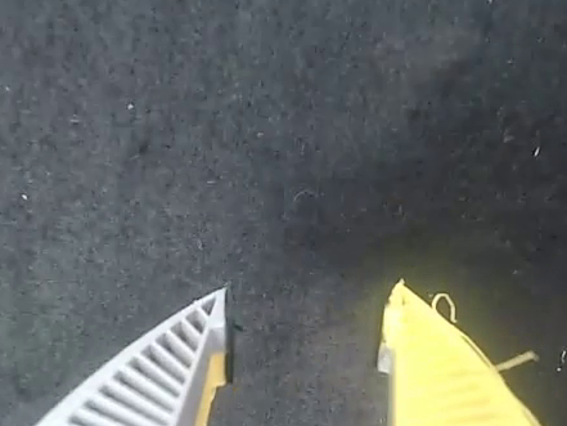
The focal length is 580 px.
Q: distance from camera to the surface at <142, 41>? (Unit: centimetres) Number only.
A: 12.8
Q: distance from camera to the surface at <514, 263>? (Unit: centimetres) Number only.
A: 14.0
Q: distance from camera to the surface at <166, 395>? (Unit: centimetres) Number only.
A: 9.4
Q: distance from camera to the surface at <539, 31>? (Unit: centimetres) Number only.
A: 12.5
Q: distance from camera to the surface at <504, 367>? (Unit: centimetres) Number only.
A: 14.9
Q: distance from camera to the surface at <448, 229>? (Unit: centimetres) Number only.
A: 13.8
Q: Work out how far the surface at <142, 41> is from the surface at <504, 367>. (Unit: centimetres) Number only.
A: 11.8
